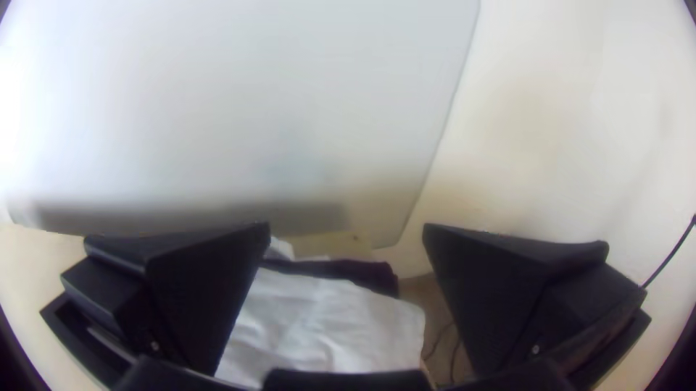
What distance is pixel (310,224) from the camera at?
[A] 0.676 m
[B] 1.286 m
A
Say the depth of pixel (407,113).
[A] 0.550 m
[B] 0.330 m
A
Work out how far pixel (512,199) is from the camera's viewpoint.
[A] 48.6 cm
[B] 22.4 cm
A
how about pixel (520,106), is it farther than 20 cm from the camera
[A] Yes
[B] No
A
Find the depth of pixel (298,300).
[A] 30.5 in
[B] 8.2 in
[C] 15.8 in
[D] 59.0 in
B
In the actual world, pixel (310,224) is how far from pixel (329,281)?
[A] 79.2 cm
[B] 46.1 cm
B
